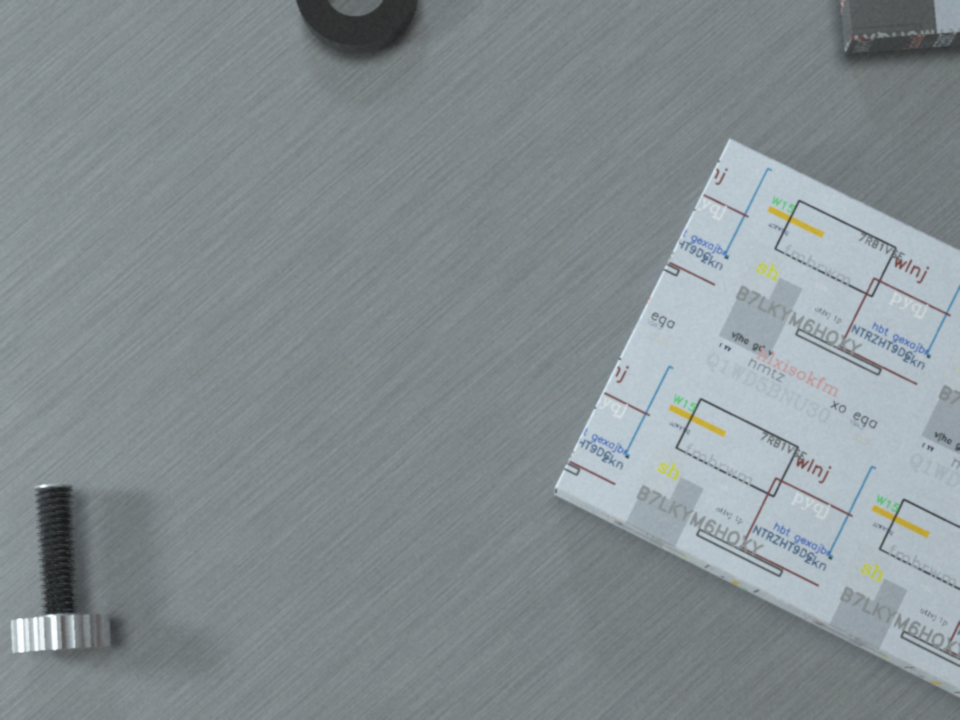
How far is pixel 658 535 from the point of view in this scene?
1310 mm

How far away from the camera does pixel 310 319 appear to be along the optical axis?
137.6cm

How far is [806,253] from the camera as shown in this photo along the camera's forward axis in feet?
4.34

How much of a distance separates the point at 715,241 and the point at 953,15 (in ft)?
0.56

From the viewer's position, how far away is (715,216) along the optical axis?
1327mm

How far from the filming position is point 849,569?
1306 mm

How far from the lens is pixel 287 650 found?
135.7cm

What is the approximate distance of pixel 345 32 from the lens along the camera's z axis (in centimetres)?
137.3

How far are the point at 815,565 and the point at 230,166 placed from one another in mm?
357

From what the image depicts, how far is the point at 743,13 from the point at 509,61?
12.2cm

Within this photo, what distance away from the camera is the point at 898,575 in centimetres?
130.5

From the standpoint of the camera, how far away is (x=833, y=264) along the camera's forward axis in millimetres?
1323

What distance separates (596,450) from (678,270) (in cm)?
9.6

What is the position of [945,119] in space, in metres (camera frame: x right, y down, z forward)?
(0.235, -0.122, 1.381)

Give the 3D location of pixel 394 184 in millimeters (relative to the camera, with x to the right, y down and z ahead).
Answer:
(-43, -89, 1383)

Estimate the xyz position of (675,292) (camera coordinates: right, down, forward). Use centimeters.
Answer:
(9.5, -3.3, 132.3)

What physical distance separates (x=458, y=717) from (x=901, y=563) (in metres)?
0.23

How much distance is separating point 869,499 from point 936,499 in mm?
32
